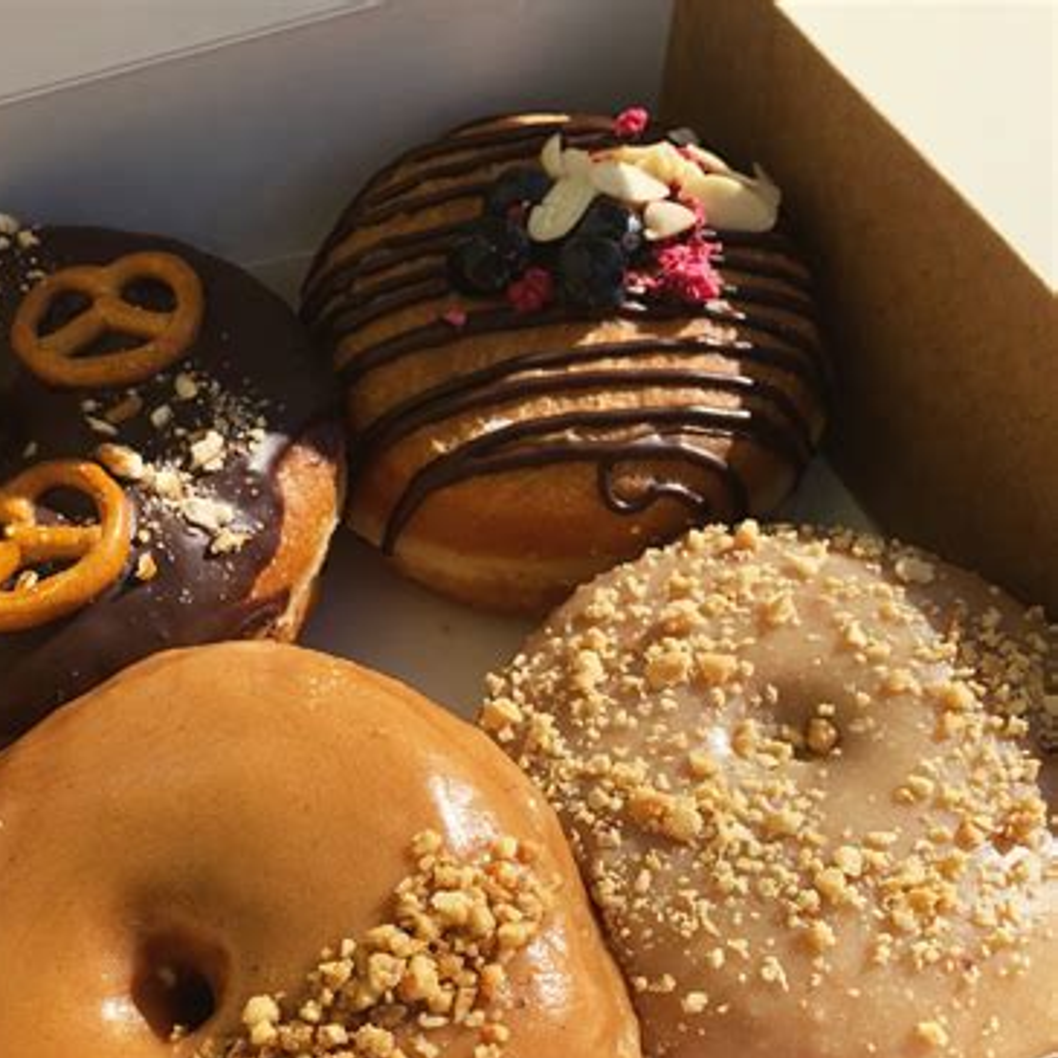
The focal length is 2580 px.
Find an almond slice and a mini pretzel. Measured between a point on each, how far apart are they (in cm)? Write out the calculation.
Almond slice: at (731, 204), depth ≈ 41.5 cm
Mini pretzel: at (24, 549), depth ≈ 38.1 cm
Gap in the image plane ≈ 12.3 cm
Depth gap = 41.5 - 38.1 = 3.4 cm
Straight-line distance = √(gap in the image plane² + depth gap²) = √(12.3² + 3.4²) = 12.8 cm
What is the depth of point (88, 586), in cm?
37.5
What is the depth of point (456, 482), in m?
0.403
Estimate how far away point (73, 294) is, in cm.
40.6
